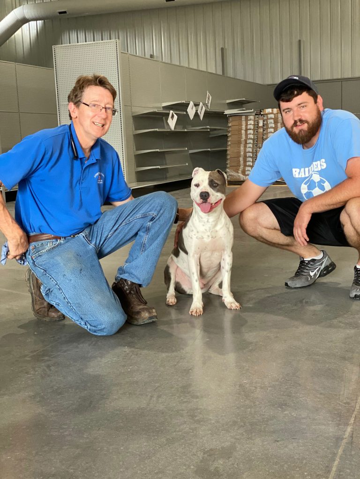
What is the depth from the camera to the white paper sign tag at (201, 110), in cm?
1088.3
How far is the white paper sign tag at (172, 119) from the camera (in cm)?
957.0
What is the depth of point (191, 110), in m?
10.11
